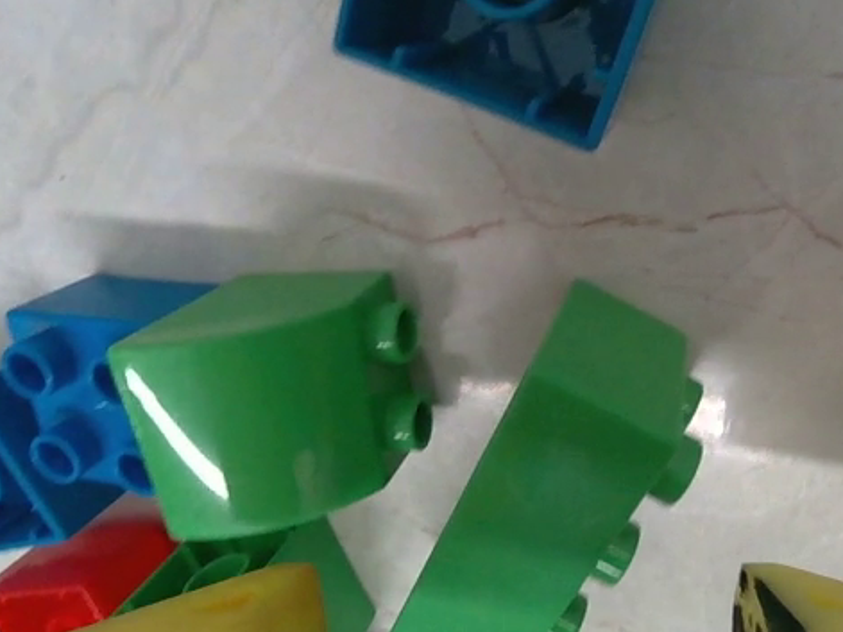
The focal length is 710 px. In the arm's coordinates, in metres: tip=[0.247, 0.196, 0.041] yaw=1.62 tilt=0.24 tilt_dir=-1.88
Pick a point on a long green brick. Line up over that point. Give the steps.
Long green brick: at (543, 530)
Going straight down, the gripper lands at: (530, 590)
Offset right in the picture: about 0.003 m
Offset up in the picture: about 0.011 m
Picture right, in the arm's axes = (cos(yaw), sin(yaw)) = (cos(1.62), sin(1.62)) = (-0.049, 0.999)
Picture up, in the arm's axes = (-sin(yaw), cos(yaw)) = (-0.999, -0.049)
Move = offset right * picture right + offset up * picture up = 0.003 * (-0.049, 0.999) + 0.011 * (-0.999, -0.049) = (-0.011, 0.002) m
New position = tip + move = (0.247, 0.196) + (-0.011, 0.002) = (0.236, 0.198) m
Length of the move = sqrt((-0.011)^2 + 0.002^2) = 0.011 m
Lined up to begin with (within 0.02 m)? 0.011 < 0.02, so yes
